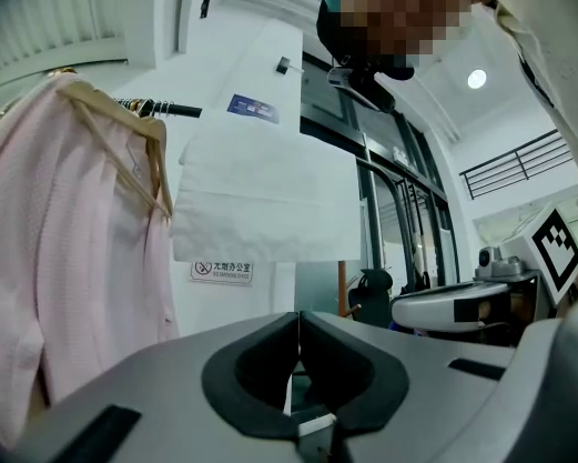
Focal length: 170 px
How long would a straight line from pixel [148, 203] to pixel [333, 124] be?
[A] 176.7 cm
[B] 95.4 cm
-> A
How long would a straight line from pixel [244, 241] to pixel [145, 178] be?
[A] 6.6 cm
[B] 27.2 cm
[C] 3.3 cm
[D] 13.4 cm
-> B
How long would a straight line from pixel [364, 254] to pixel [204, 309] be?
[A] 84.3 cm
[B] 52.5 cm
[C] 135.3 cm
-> C
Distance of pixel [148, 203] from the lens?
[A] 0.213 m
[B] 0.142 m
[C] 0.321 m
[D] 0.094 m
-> C
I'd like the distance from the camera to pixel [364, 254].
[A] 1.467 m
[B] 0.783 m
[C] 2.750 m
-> A
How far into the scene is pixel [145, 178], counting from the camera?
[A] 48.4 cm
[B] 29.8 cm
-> B
